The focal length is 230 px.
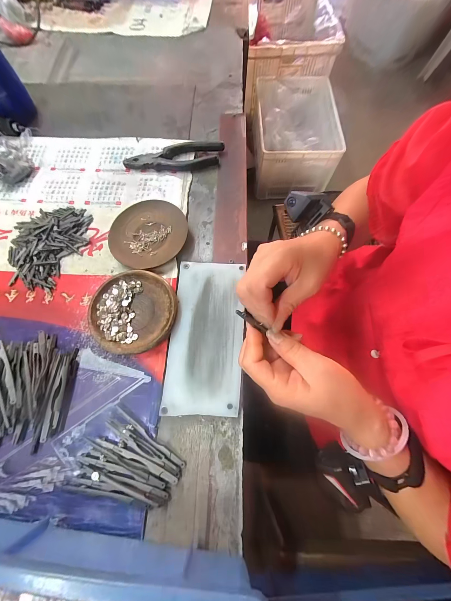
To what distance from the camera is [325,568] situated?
1.135 feet

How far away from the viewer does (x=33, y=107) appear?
454 millimetres

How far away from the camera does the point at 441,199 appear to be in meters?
0.210

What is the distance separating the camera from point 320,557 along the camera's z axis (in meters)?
0.363

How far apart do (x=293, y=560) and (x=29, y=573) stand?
0.371 m

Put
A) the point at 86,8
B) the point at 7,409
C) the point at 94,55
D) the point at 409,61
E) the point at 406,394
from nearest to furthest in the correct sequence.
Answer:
the point at 406,394
the point at 7,409
the point at 94,55
the point at 86,8
the point at 409,61

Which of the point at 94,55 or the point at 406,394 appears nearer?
the point at 406,394

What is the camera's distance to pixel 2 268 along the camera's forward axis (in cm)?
34.8

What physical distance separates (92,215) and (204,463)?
0.391 meters

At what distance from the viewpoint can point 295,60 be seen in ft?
3.706

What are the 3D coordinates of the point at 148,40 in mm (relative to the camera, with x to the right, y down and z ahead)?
(-180, -612, 546)

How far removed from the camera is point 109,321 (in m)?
0.300

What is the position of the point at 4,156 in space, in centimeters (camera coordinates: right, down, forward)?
(-35.6, -23.2, 37.3)

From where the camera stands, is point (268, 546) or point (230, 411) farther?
point (268, 546)

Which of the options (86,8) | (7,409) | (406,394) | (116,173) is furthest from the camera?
(86,8)

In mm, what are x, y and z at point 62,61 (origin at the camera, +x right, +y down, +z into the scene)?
(-370, -544, 527)

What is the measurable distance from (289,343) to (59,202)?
1.413 feet

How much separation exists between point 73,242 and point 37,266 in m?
0.059

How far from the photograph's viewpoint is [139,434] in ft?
0.873

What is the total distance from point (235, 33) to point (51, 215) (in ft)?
2.002

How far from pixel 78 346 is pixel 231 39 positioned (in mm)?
739

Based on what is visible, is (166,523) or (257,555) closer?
(166,523)

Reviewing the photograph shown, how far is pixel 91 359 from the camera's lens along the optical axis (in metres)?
0.299
